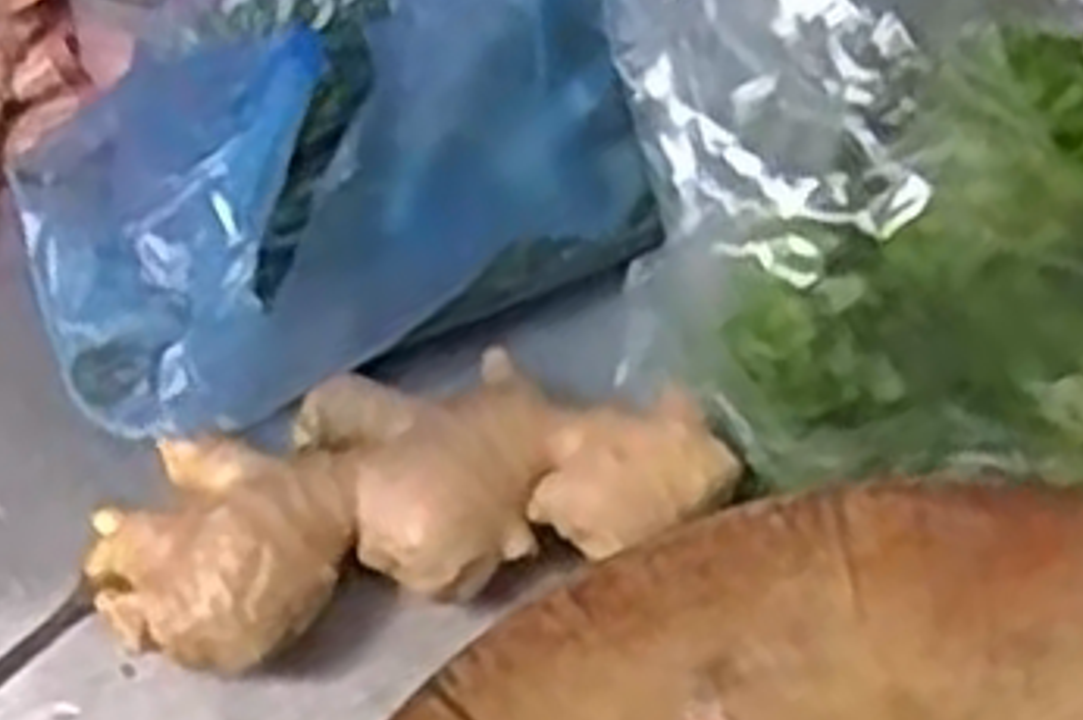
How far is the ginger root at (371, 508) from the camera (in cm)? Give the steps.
Opposite edges: (92, 594), (696, 401)
Actual size ≈ 19.0 cm
Size in pixels = √((696 - 92)² + (594 - 401)²) = 634 px
Focal length ≈ 2030 px
Depth = focal length × actual size / size in pixels = 2030 × 19.0 / 634 = 60.8 cm
